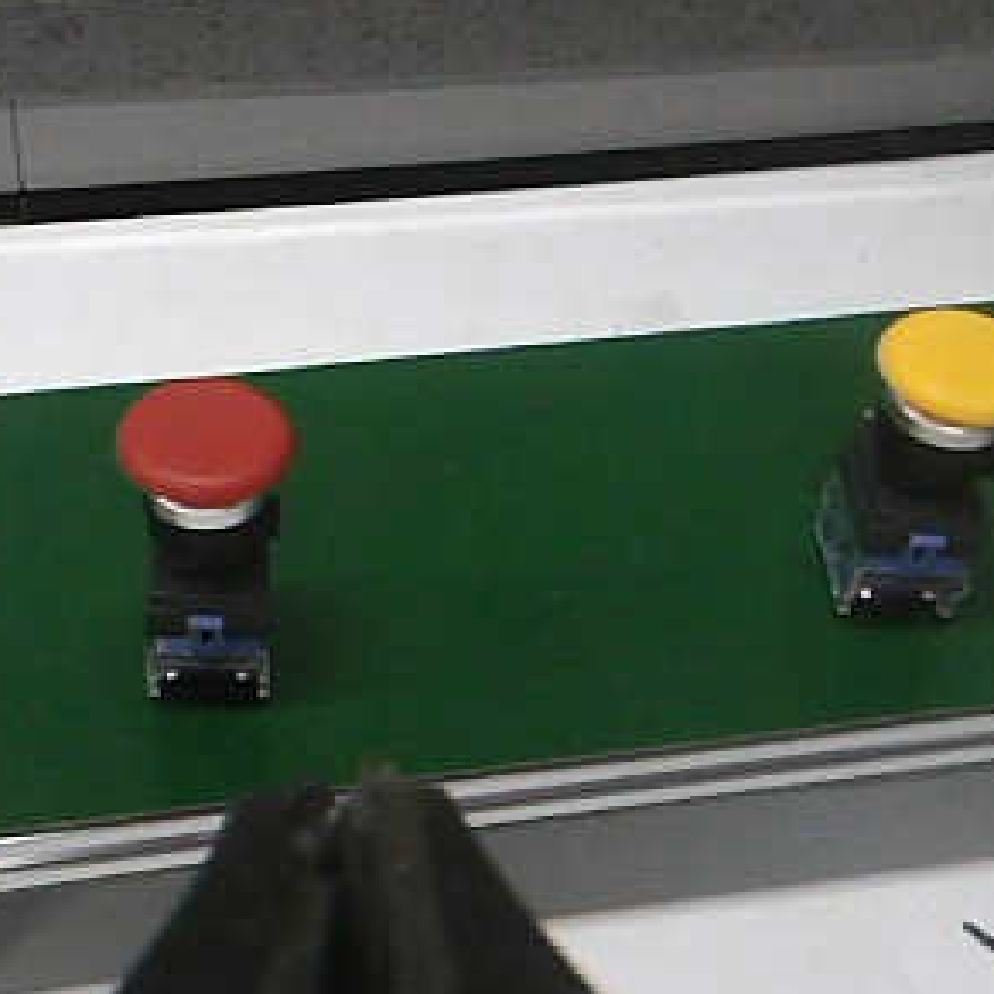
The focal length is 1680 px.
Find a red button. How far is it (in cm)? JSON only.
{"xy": [210, 445], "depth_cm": 36.5}
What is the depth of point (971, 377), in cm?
39.7
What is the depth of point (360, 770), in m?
0.396
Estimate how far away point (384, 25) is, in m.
0.605
